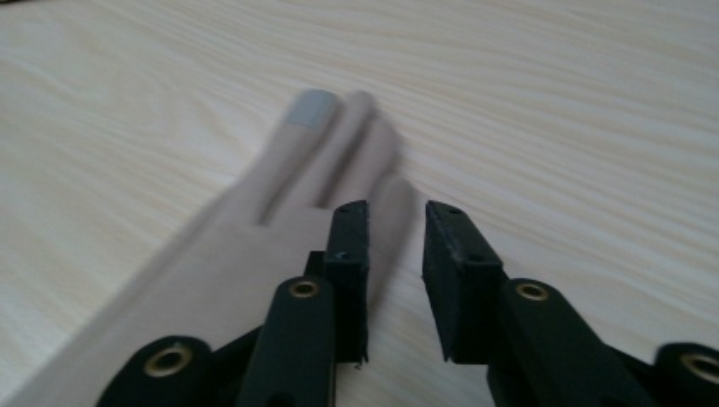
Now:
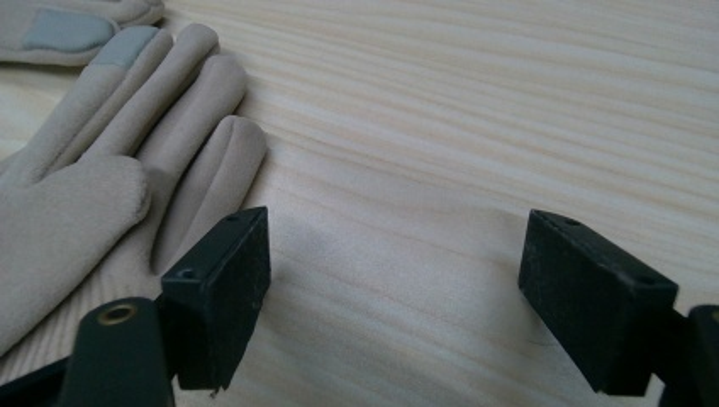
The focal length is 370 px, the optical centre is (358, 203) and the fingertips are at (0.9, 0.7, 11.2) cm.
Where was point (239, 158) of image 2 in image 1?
[396, 210]
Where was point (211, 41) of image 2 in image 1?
[370, 106]
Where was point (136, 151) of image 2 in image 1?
[324, 203]
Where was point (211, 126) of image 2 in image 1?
[375, 180]
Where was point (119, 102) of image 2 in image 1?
[309, 159]
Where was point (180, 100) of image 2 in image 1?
[353, 159]
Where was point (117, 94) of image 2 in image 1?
[306, 151]
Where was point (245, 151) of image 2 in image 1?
[400, 204]
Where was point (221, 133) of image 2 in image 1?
[383, 187]
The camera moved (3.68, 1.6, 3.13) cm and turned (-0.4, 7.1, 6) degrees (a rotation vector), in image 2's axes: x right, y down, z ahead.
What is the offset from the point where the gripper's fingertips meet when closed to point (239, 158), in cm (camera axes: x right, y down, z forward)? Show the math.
Same point in image 1: (396, 210)
Lens distortion: small
With the camera's turn undone = (396, 210) rotated by (0.4, -7.1, -6) degrees = (350, 206)
Shift in x = 350 - 239 = 111 px
Pixels from centre = 350 - 358 = -8 px
Depth = (focal length × move right - pixels from centre × move ahead) / shift = (370 × 3.68 - (-8) × 3.13) / 111 = (1361.6 - (-25.04)) / 111 = 1386.64 / 111 = 12.5 cm
Right of the camera = (x - centre x) × depth / focal length = (239 - 358) × 12.5 / 370 = -4.0 cm
Down from the camera = (y - centre y) × depth / focal length = (158 - 203) × 12.5 / 370 = -1.5 cm
Offset = (right, down, depth) - fingertips = (-4.0, -1.5, 12.5) - (0.9, 0.7, 11.2) = (-4.9, -2.2, 1.3) cm
Would closing now pinch that exact spot? no
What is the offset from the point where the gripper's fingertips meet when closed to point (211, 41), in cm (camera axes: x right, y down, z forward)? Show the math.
Same point in image 1: (370, 106)
Lens distortion: small
With the camera's turn undone = (370, 106) rotated by (0.4, -7.1, -6) degrees = (314, 104)
Shift in x = 314 - 211 = 103 px
Pixels from centre = 314 - 358 = -44 px
Depth = (focal length × move right - pixels from centre × move ahead) / shift = (370 × 3.68 - (-44) × 3.13) / 103 = (1361.6 - (-137.72)) / 103 = 1499.32 / 103 = 14.6 cm
Right of the camera = (x - centre x) × depth / focal length = (211 - 358) × 14.6 / 370 = -5.8 cm
Down from the camera = (y - centre y) × depth / focal length = (41 - 203) × 14.6 / 370 = -6.4 cm
Offset = (right, down, depth) - fingertips = (-5.8, -6.4, 14.6) - (0.9, 0.7, 11.2) = (-6.7, -7.1, 3.4) cm
Would closing now pinch that exact spot? no
